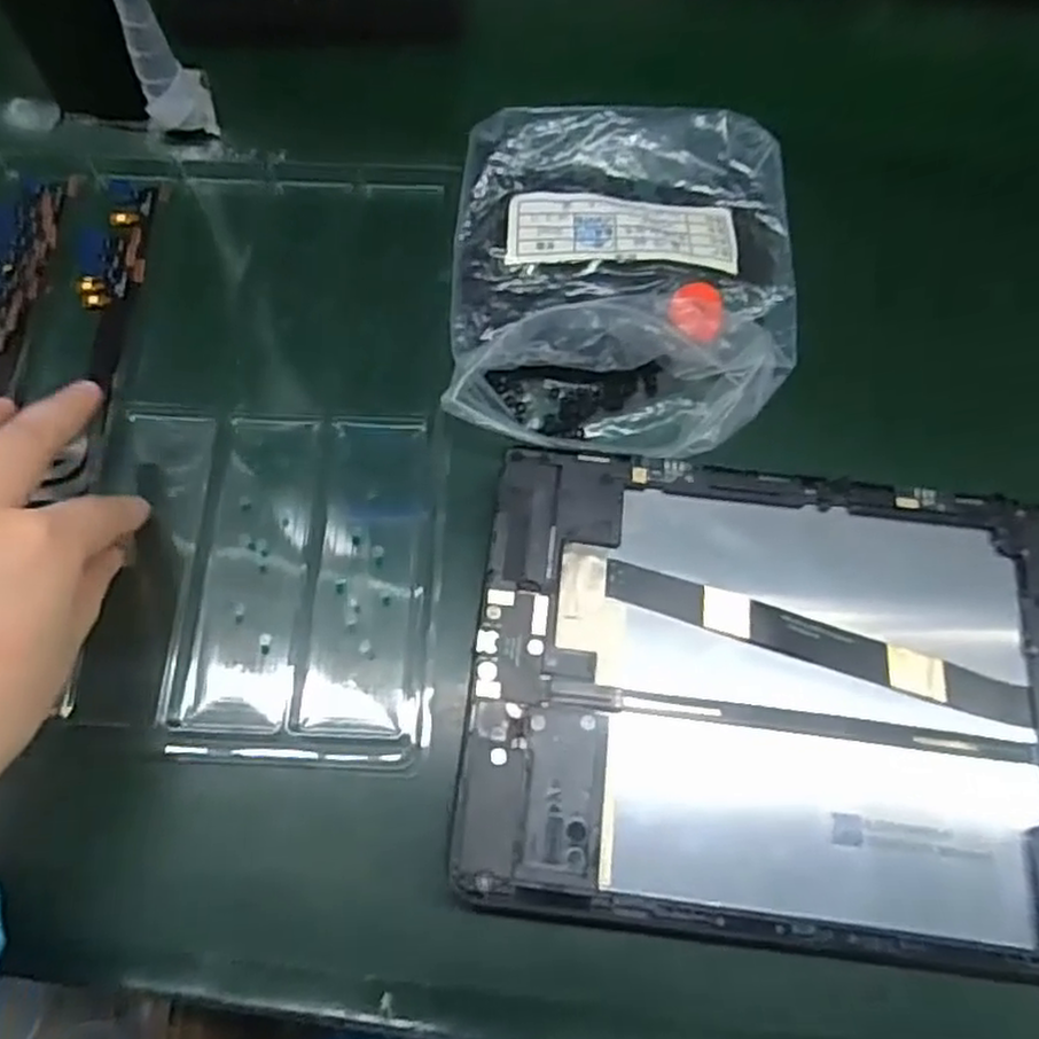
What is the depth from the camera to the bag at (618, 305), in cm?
33.7
